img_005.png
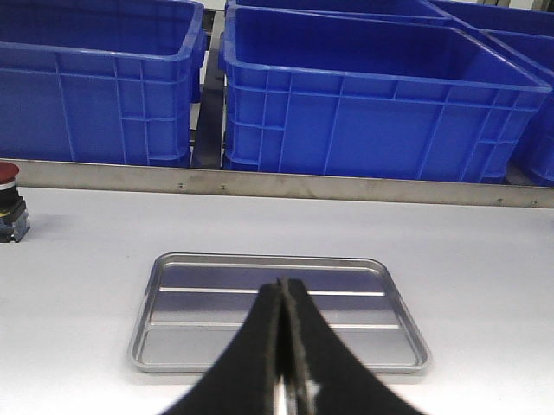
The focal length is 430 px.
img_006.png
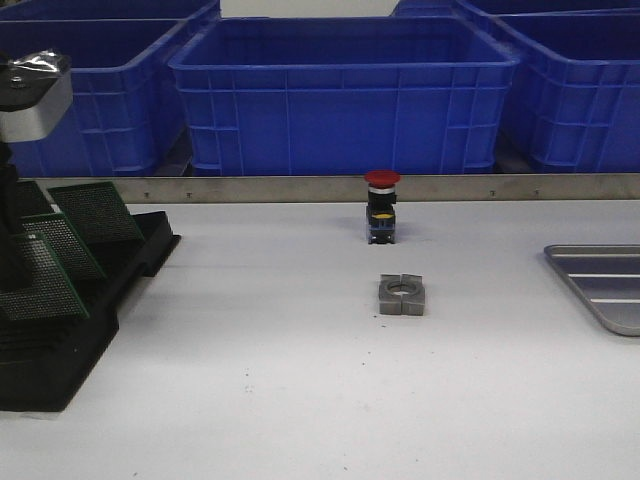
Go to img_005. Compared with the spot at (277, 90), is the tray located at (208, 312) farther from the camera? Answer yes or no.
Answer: No
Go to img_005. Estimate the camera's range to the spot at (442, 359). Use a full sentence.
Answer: Measured from the camera, the spot at (442, 359) is 35.4cm away.
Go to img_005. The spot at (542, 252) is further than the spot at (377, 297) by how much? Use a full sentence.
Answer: The depth of the spot at (542, 252) minus the depth of the spot at (377, 297) comes out to 11.1cm.
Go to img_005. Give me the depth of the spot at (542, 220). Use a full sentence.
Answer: The distance from the camera to the spot at (542, 220) is 60.3cm.
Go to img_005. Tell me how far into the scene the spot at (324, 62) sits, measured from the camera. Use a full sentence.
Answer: The photo places the spot at (324, 62) at a depth of 81.7cm.
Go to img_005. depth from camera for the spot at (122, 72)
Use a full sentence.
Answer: Relative to the camera, the spot at (122, 72) sits at a depth of 49.3cm.
